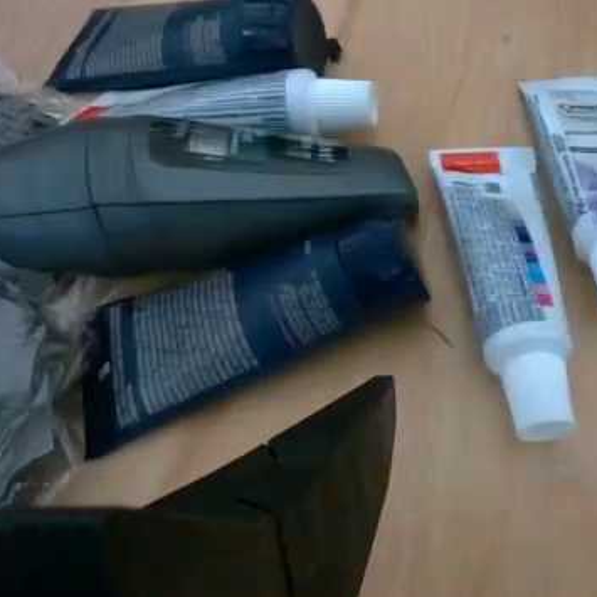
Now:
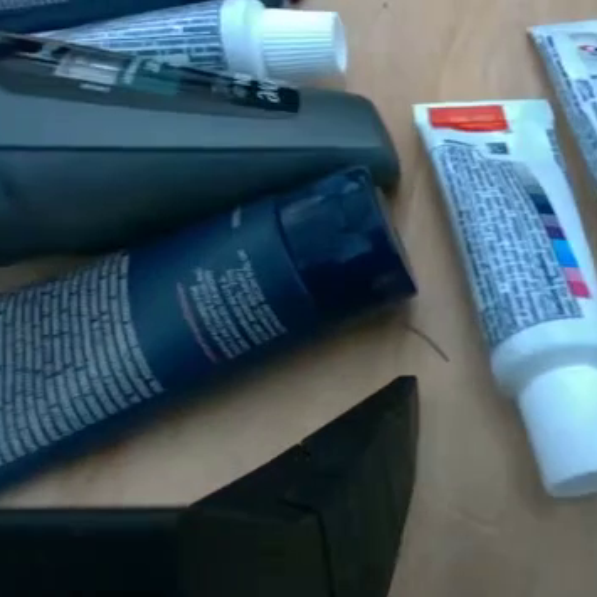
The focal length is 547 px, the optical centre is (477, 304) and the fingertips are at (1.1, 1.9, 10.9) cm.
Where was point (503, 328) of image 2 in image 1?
[492, 326]
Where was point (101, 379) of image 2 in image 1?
[218, 356]
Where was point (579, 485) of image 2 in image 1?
[538, 433]
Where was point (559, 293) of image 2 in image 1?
[530, 302]
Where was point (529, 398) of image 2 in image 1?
[506, 375]
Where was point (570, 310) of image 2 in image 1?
[538, 314]
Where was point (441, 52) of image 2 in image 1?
[450, 103]
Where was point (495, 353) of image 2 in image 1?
[485, 344]
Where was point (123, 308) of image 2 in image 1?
[232, 309]
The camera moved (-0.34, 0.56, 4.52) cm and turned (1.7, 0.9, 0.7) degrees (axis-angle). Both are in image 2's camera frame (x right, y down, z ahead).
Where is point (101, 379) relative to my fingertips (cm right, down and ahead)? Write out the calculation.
In image 1: (218, 356)
Lens distortion: small
Without the rotation = (218, 356) rotated by (-1.7, -0.9, -0.7) degrees = (207, 376)
Disparity in x = 207 - 101 = 106 px
Pixels from centre = 207 - 477 = -270 px
Depth = (focal length * move right - pixels from centre * move ahead) / disparity = (547 * (-0.34) - (-270) * 4.52) / 106 = (-185.98 - (-1220.4)) / 106 = 1034.42 / 106 = 9.8 cm
Right of the camera = (x - centre x) * depth / focal length = (101 - 477) * 9.8 / 547 = -6.7 cm
Down from the camera = (y - centre y) * depth / focal length = (379 - 304) * 9.8 / 547 = 1.3 cm
Offset = (right, down, depth) - fingertips = (-6.7, 1.3, 9.8) - (1.1, 1.9, 10.9) = (-7.8, -0.6, -1.1) cm
Between the fingers? no
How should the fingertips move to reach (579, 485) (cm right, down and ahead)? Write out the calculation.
In image 1: (538, 433)
Lens distortion: small
Without the rotation = (538, 433) rotated by (-1.7, -0.9, -0.7) degrees = (531, 449)
Disparity in x = 531 - 579 = -48 px
Pixels from centre = 531 - 477 = 54 px
Depth = (focal length * move right - pixels from centre * move ahead) / disparity = (547 * (-0.34) - 54 * 4.52) / (-48) = (-185.98 - 244.08) / (-48) = -430.06 / (-48) = 9.0 cm
Right of the camera = (x - centre x) * depth / focal length = (579 - 477) * 9.0 / 547 = 1.7 cm
Down from the camera = (y - centre y) * depth / focal length = (485 - 304) * 9.0 / 547 = 3.0 cm
Offset = (right, down, depth) - fingertips = (1.7, 3.0, 9.0) - (1.1, 1.9, 10.9) = (0.6, 1.1, -1.9) cm
Between the fingers? yes
